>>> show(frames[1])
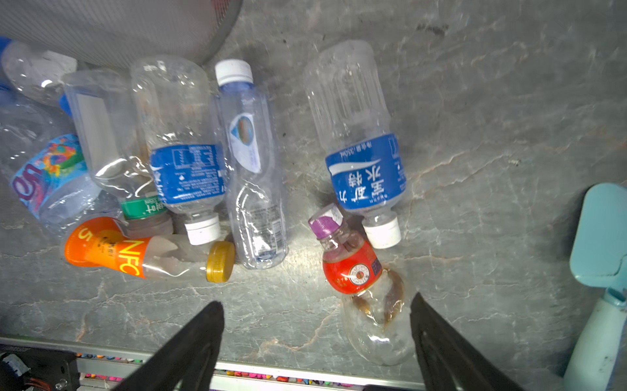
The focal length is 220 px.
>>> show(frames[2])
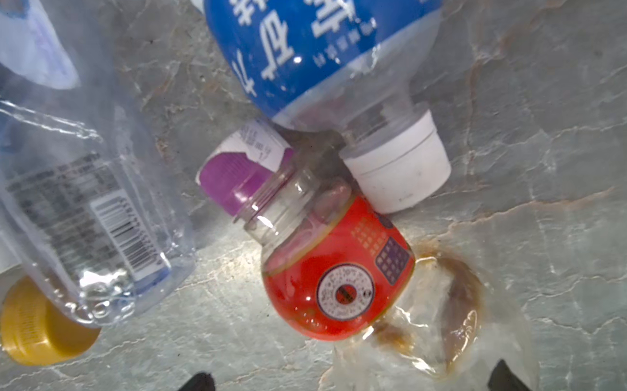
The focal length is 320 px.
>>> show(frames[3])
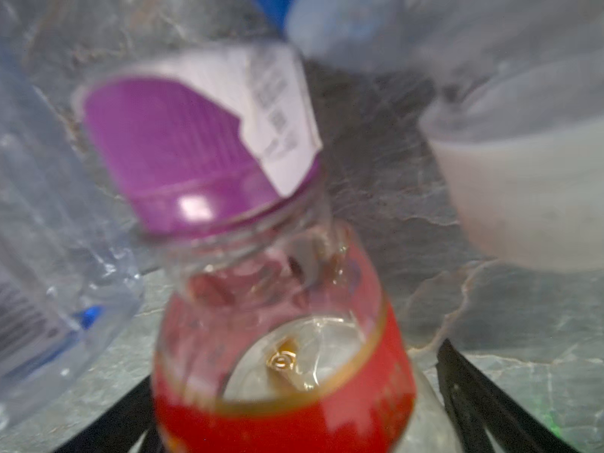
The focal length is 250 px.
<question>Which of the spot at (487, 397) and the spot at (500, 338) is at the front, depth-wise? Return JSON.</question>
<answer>{"value": "spot at (487, 397)"}</answer>
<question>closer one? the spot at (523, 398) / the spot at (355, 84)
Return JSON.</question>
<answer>{"value": "spot at (355, 84)"}</answer>
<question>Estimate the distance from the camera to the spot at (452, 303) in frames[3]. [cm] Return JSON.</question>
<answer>{"value_cm": 9.0}</answer>
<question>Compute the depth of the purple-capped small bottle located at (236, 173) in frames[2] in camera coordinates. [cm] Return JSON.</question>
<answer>{"value_cm": 10.9}</answer>
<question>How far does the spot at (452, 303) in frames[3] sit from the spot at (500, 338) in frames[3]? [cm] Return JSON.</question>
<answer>{"value_cm": 2.7}</answer>
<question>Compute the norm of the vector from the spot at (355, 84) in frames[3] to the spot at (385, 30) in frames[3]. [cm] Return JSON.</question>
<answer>{"value_cm": 1.2}</answer>
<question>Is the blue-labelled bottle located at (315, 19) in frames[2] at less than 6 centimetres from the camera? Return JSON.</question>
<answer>{"value": false}</answer>
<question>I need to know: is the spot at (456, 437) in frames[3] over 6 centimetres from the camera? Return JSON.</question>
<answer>{"value": true}</answer>
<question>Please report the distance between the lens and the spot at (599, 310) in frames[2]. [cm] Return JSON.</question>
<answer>{"value_cm": 13.8}</answer>
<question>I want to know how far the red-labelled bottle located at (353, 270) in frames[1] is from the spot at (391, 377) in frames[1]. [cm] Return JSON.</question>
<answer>{"value_cm": 16.7}</answer>
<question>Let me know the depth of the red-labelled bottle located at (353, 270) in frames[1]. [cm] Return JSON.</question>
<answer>{"value_cm": 19.0}</answer>
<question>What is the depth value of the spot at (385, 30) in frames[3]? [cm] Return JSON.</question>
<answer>{"value_cm": 5.8}</answer>
